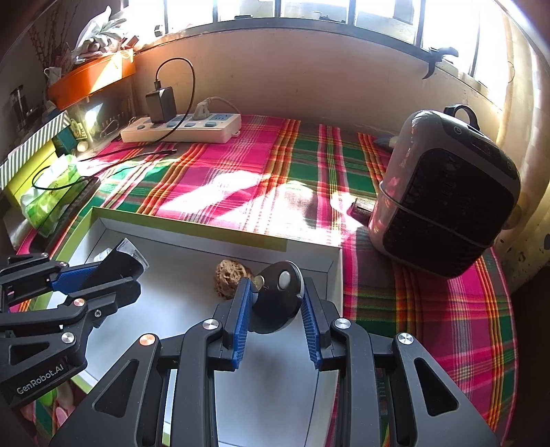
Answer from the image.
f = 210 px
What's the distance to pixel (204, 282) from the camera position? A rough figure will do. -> Its depth is about 0.15 m.
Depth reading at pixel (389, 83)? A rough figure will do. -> It's about 0.28 m away.
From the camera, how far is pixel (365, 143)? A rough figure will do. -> Around 0.33 m.
